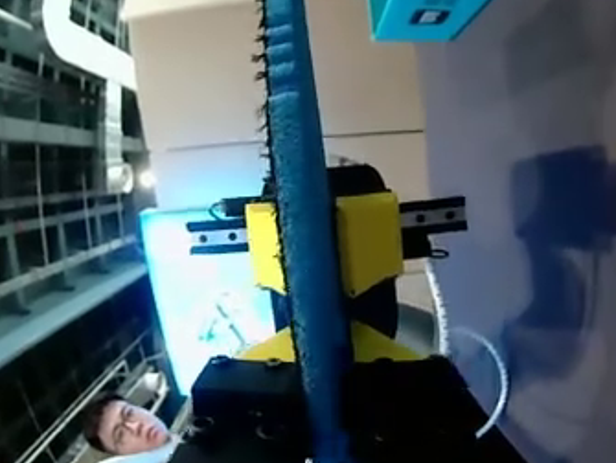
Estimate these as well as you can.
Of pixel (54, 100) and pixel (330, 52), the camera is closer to pixel (330, 52).
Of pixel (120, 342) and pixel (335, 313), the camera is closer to pixel (335, 313).
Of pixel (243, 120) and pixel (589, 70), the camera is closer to pixel (589, 70).
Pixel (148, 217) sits one hundred sixty centimetres from the camera.
